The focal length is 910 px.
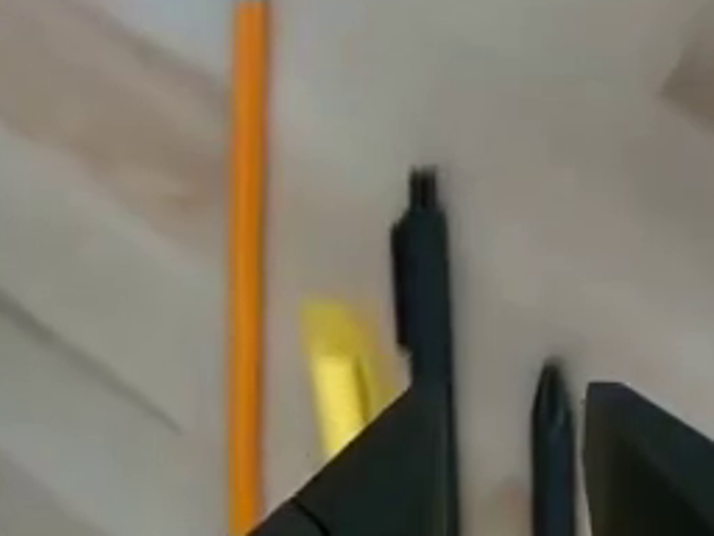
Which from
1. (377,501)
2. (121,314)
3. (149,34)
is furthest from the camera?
(121,314)

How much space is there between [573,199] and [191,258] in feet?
0.322

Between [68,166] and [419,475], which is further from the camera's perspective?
[68,166]

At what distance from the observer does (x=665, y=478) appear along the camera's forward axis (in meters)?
0.078

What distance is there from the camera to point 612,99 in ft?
0.589

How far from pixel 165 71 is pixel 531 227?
0.097 meters

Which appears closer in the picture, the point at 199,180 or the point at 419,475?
the point at 419,475

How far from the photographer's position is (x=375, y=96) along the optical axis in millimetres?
202

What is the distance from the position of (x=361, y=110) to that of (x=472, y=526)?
9.9 centimetres

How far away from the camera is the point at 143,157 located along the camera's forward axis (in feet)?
0.765

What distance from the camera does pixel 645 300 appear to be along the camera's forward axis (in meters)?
0.184

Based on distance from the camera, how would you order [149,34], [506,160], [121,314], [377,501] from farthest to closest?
1. [121,314]
2. [149,34]
3. [506,160]
4. [377,501]

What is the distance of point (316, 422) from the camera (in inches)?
8.87

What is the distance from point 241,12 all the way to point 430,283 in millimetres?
75

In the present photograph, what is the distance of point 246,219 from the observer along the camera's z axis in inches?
8.64

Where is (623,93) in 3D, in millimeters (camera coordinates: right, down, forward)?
(54, -35, 178)

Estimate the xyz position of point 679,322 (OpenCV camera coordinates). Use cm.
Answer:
(6.6, 1.1, 18.2)

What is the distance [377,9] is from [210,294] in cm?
8.2

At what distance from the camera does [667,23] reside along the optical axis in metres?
0.172

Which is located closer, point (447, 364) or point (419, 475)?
point (419, 475)

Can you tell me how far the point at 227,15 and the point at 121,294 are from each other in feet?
0.257

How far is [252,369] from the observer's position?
22.8 cm

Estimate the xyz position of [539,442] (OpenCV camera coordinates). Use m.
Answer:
(0.040, 0.037, 0.193)
